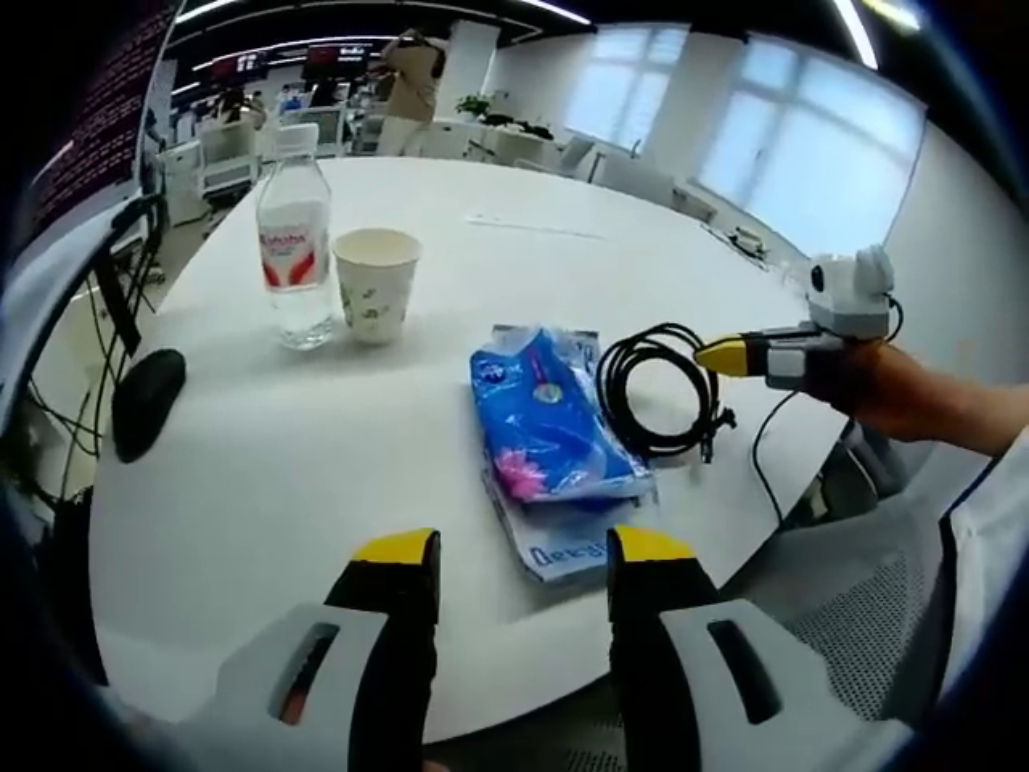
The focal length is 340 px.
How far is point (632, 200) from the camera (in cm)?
115.1
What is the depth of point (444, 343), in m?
0.286
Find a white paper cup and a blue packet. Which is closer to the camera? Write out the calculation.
White paper cup: pixel (377, 301), depth ≈ 22.8 cm
Blue packet: pixel (552, 449), depth ≈ 19.5 cm
Depths: 19.5 < 22.8
Answer: blue packet
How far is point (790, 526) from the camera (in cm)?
23.2
